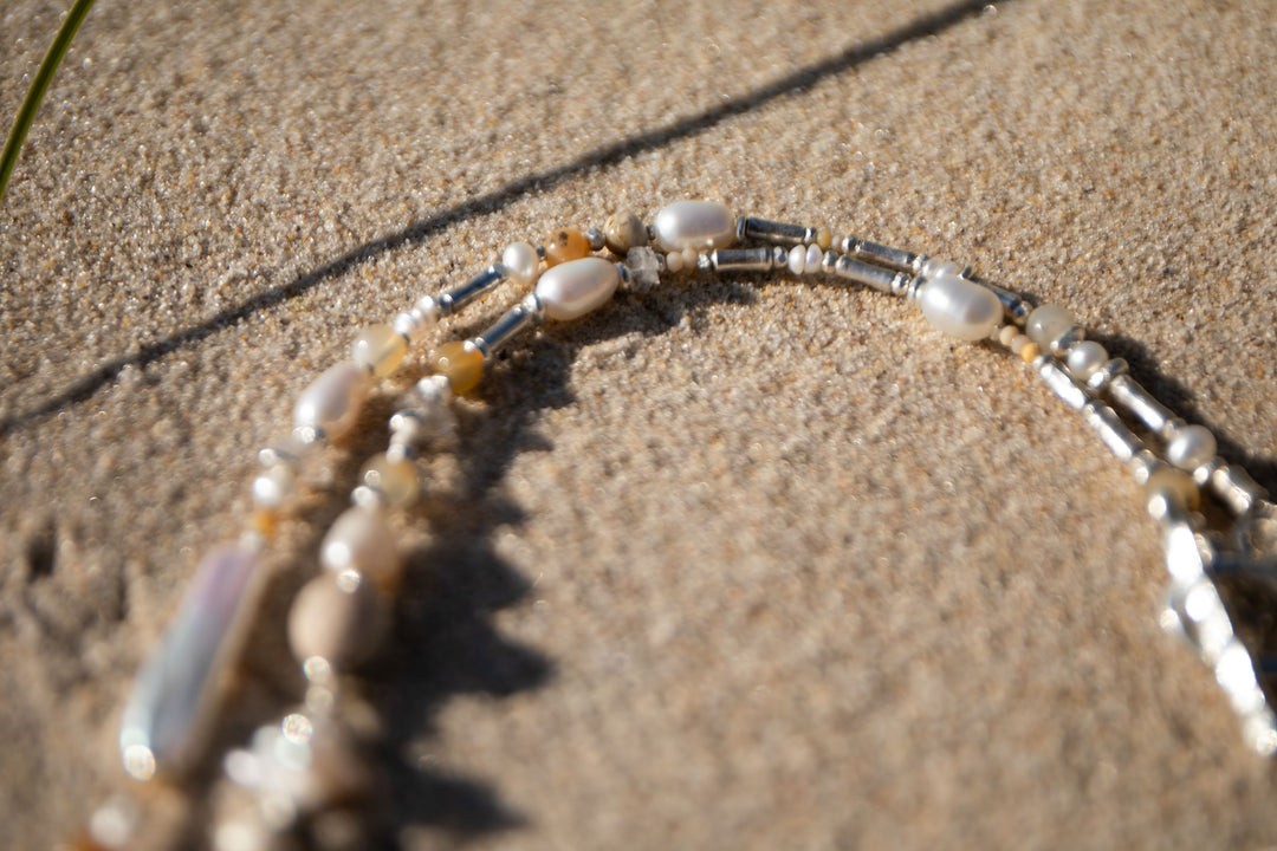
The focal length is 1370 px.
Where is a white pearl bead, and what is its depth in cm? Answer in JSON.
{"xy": [577, 287], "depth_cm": 12.7}
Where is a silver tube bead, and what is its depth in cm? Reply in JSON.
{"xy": [880, 254], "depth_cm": 13.1}
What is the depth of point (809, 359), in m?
0.127
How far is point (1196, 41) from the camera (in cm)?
14.9
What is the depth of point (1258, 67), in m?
0.146
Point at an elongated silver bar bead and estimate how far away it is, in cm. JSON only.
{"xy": [189, 667], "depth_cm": 9.9}
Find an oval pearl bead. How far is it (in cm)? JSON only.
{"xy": [336, 622], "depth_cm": 10.2}
